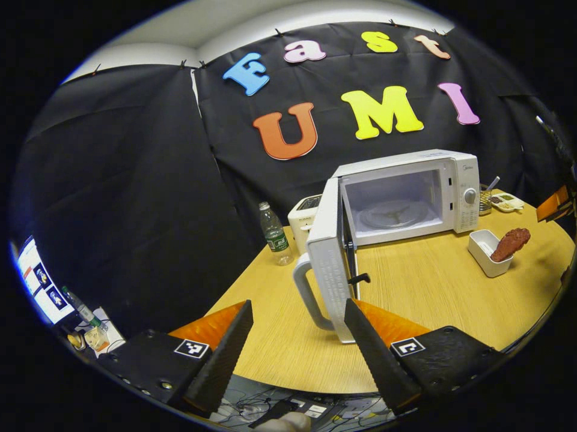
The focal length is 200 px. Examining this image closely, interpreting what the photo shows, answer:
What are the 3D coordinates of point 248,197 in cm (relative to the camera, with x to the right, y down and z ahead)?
(-20.4, -10.9, 95.9)

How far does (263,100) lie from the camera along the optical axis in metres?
0.785

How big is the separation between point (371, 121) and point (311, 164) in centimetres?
37.2

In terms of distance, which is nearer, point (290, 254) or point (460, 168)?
point (460, 168)

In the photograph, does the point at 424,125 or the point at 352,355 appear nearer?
the point at 352,355

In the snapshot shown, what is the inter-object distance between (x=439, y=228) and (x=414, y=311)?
11.85 inches

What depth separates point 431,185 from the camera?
0.441 m

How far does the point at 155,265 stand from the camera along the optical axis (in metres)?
0.631

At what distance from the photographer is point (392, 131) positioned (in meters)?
0.706

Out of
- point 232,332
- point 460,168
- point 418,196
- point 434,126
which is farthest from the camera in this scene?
point 434,126

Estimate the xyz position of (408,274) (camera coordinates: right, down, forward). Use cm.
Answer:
(26.8, 15.0, 35.3)

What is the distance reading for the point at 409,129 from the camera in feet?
2.219

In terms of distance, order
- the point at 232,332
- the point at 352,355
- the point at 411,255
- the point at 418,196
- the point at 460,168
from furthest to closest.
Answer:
the point at 418,196, the point at 411,255, the point at 460,168, the point at 352,355, the point at 232,332

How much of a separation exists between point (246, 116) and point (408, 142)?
2.580ft

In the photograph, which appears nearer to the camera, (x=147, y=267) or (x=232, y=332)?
(x=232, y=332)

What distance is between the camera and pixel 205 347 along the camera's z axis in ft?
0.212

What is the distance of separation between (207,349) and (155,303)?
2.723 feet

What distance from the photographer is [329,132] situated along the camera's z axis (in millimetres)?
786

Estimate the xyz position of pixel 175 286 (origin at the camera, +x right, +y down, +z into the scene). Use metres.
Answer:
(-0.499, 0.344, 0.684)

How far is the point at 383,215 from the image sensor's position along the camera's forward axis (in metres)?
0.573

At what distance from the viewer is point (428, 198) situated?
47.8cm

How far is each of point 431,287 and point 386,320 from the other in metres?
0.311

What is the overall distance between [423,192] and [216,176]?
0.882 metres
